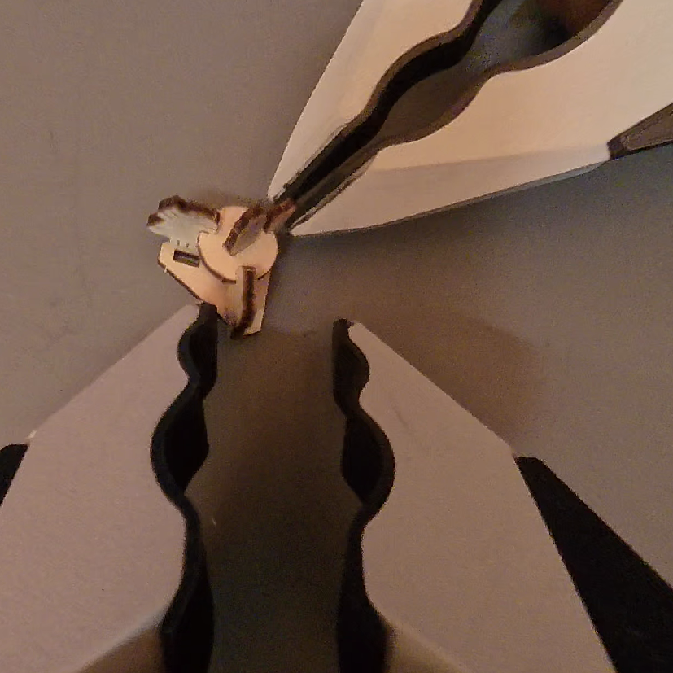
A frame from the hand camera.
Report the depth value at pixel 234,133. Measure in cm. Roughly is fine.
Somewhere near 17 centimetres.

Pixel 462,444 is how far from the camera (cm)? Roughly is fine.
Looks like 10 centimetres.

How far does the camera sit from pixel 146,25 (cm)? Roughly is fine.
I'd estimate 17 centimetres.

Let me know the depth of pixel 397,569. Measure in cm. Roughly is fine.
That's 8 centimetres.

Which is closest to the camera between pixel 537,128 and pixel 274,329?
That would be pixel 537,128.

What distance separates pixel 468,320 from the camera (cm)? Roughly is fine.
Estimated at 18 centimetres.

